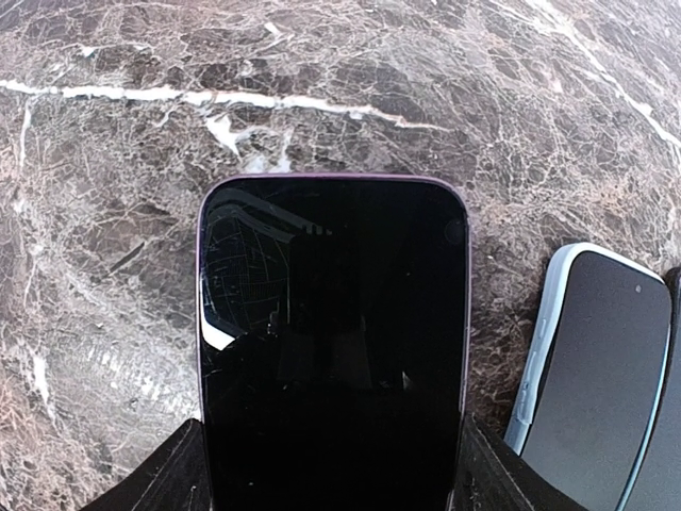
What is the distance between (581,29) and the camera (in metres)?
0.152

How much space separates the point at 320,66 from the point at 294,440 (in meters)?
0.134

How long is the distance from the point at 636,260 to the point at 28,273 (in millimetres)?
268

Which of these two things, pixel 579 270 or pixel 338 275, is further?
pixel 579 270

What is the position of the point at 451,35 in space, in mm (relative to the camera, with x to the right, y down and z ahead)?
(56, -102, 142)

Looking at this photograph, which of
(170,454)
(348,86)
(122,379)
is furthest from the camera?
(348,86)

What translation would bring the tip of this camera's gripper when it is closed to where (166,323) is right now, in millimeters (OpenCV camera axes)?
(-57, -29, 22)

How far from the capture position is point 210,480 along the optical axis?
0.088 m

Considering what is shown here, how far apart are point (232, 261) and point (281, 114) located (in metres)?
0.069

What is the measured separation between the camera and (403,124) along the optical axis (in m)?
0.132

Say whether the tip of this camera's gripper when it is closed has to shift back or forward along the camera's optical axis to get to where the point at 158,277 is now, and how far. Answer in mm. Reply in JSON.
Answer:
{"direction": "forward", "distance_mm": 24}

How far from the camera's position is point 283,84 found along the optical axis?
0.435ft

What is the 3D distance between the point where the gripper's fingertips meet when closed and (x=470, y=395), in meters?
0.054

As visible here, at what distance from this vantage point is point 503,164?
0.432 feet

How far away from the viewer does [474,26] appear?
0.473ft

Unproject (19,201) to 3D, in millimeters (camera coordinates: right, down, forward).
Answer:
(-137, -24, 119)

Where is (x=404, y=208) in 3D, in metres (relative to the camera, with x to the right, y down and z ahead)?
(0.019, -0.012, 0.091)

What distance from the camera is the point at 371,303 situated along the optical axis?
0.088 metres

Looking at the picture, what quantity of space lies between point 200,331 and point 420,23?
0.514ft

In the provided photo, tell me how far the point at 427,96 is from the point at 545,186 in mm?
61

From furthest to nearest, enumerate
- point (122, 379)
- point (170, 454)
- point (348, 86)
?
point (348, 86), point (122, 379), point (170, 454)

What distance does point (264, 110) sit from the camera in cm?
13.0

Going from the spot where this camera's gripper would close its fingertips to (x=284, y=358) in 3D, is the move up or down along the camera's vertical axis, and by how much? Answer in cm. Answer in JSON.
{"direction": "up", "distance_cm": 2.7}

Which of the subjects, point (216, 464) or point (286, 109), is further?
point (286, 109)

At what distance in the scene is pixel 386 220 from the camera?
0.091m

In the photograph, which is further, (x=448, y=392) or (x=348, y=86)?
(x=348, y=86)
